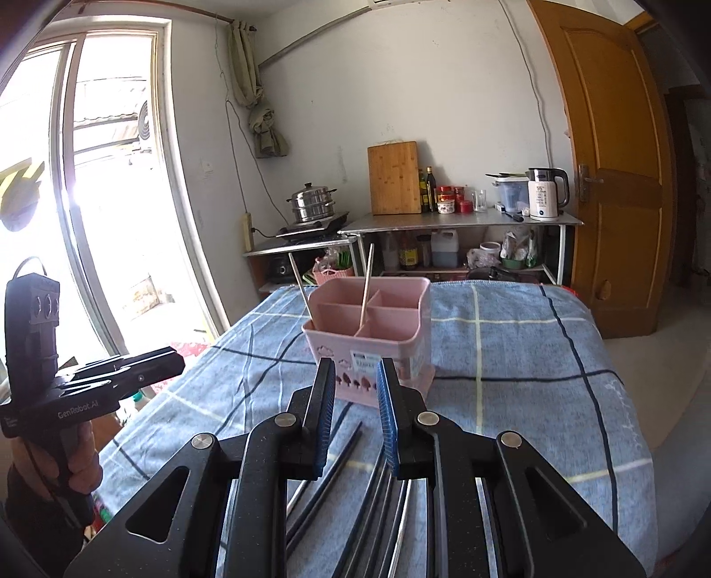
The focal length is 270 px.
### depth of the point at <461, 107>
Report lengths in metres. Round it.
1.2 m

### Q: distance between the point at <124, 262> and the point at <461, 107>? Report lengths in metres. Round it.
4.1 m

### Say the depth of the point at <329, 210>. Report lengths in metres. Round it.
1.5 m

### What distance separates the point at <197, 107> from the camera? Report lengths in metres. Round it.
1.1 m

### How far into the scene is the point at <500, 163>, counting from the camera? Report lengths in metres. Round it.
1.3 m

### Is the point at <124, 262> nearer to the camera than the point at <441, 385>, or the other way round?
the point at <441, 385>

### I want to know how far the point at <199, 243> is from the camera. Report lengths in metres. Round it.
1.3 m

